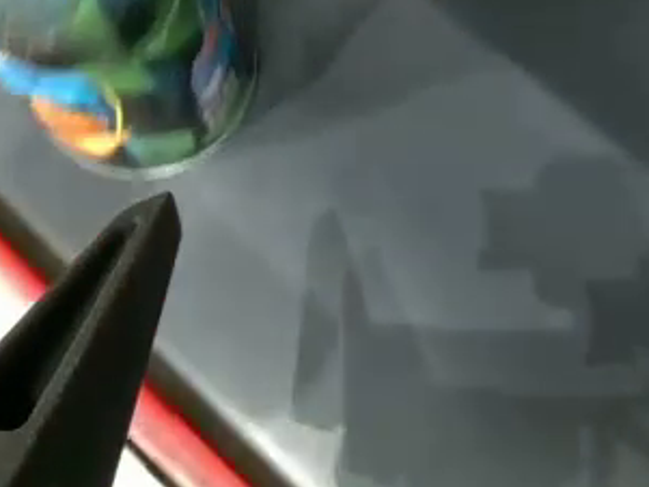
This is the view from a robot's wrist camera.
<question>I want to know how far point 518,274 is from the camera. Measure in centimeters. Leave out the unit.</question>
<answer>22.2</answer>
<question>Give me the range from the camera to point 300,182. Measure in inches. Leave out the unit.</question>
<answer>9.3</answer>
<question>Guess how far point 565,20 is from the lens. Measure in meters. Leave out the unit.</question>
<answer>0.244</answer>
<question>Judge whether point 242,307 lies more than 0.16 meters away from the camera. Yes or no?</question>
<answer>Yes.</answer>
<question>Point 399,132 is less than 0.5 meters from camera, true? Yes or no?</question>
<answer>Yes.</answer>
